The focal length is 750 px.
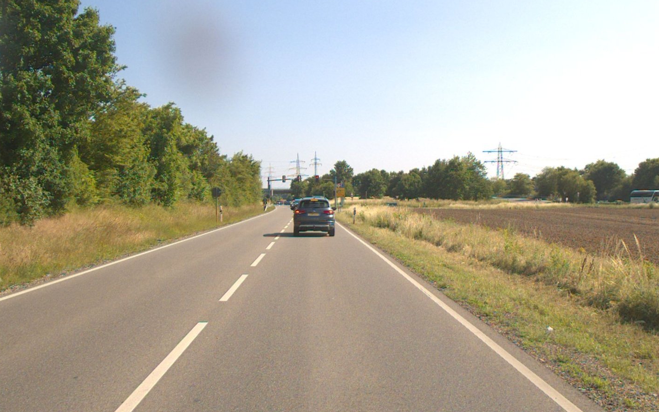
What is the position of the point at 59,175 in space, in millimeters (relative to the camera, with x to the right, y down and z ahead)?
(-9033, -954, 25109)

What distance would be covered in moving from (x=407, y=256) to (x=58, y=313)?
474 inches

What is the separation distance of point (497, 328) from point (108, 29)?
20.6 metres

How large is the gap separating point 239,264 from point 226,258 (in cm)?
143

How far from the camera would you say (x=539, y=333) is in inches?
338

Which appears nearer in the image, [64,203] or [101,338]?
[101,338]

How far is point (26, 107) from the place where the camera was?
24729 millimetres

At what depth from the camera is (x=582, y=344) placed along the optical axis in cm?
819

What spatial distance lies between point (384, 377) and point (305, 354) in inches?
45.7

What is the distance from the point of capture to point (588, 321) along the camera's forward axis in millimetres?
10033

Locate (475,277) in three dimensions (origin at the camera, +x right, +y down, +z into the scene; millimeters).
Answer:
(2946, 1384, 15111)

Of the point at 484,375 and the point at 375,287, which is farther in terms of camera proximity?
the point at 375,287

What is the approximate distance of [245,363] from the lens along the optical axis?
7.01m

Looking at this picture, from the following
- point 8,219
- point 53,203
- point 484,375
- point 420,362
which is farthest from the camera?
point 53,203

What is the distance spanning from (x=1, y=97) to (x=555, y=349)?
18757 millimetres

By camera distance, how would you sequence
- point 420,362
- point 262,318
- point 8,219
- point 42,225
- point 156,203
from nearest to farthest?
point 420,362, point 262,318, point 8,219, point 42,225, point 156,203

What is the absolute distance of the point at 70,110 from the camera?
2541 centimetres

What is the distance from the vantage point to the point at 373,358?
7.14 metres

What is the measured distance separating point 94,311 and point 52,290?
8.64 feet

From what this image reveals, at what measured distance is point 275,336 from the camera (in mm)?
8492

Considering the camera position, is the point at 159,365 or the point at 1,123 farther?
the point at 1,123

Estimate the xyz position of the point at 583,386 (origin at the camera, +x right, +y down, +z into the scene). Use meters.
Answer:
(2.14, 1.45, 6.31)

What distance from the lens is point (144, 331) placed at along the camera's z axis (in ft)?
28.4
